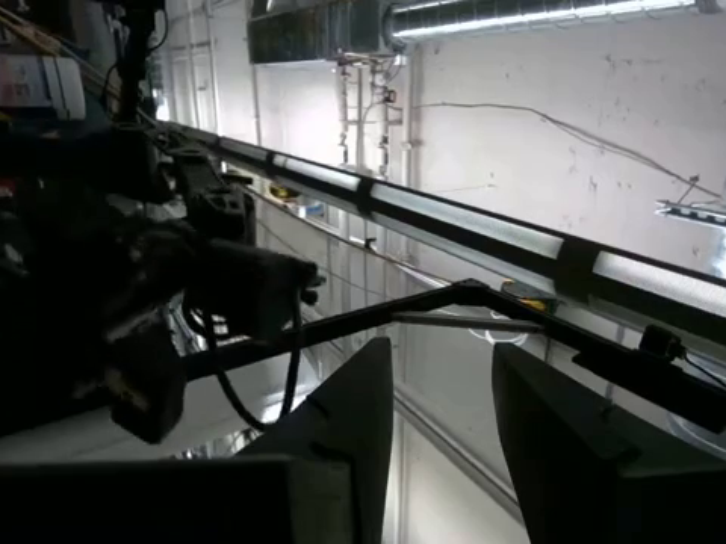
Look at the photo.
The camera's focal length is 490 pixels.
The surface at (384, 197) sits 223 centimetres from the camera.
The estimated distance from the surface at (487, 475) to the surface at (566, 150) is 215 centimetres.
Of the surface at (437, 378) and the surface at (566, 150), the one farther from the camera is the surface at (437, 378).
